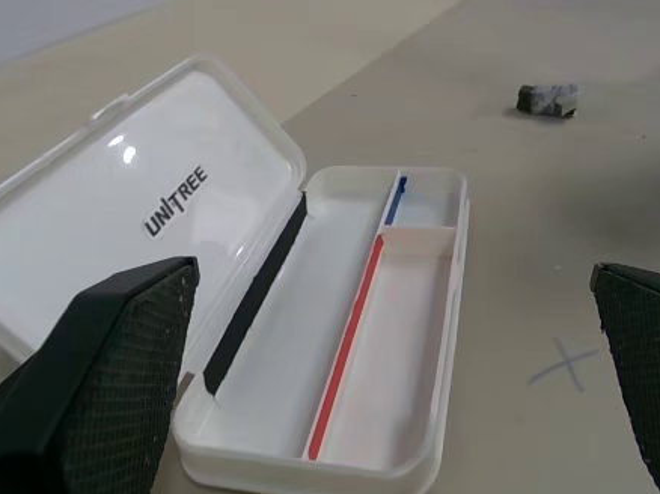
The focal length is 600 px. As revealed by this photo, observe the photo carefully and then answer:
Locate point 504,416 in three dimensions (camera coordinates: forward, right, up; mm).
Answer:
(197, 59, -57)

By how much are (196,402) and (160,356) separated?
12.8cm

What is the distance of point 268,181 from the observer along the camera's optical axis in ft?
0.903

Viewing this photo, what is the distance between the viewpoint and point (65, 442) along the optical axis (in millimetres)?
60

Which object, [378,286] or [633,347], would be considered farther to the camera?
[378,286]

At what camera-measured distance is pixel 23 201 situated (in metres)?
0.186

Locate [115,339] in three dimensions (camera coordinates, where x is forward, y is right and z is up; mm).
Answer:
(71, -25, -11)

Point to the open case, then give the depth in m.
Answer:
(329, 333), 0.240 m

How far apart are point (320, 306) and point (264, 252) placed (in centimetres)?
3.4

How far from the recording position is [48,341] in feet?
0.230

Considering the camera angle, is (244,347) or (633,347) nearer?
(633,347)

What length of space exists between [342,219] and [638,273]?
0.219 m

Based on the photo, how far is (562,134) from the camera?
0.370m

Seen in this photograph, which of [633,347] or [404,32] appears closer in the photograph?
[633,347]

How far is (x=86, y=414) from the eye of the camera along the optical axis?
6.4 centimetres

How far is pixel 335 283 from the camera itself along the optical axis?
26.6 cm

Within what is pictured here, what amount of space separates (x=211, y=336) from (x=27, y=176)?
0.081 m

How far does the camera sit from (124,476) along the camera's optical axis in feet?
0.237
